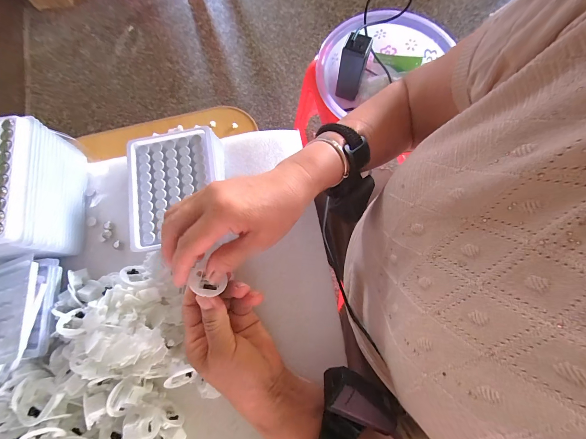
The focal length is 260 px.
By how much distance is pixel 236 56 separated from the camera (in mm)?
1267

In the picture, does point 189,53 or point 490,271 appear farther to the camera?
point 189,53

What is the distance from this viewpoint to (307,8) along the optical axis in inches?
52.58

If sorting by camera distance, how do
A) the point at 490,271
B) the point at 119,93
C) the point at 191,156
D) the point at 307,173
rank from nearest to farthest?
the point at 490,271, the point at 307,173, the point at 191,156, the point at 119,93

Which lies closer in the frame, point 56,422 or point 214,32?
point 56,422

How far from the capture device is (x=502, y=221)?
0.575 feet

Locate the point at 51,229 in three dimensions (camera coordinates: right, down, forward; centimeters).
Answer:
(-25.0, 1.0, 27.2)

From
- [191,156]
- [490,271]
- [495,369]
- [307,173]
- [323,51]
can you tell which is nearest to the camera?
[495,369]

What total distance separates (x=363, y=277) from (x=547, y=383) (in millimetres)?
210

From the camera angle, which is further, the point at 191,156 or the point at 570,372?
the point at 191,156

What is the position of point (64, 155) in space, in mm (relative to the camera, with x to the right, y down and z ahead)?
(-261, -73, 301)

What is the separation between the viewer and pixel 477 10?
1297mm

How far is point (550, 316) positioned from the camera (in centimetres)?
14.6

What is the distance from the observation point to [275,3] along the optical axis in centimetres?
133.9

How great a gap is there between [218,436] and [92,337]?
163 millimetres

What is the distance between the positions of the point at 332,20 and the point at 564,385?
62.40 inches

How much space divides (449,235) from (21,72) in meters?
1.938

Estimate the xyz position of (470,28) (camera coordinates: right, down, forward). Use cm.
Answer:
(86.9, -93.6, 129.0)

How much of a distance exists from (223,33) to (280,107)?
1.732ft

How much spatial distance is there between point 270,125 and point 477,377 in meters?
1.115

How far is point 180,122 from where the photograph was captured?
36.2 cm

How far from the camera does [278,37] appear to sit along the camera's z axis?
129.1 cm

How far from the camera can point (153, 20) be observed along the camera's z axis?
133.9 centimetres
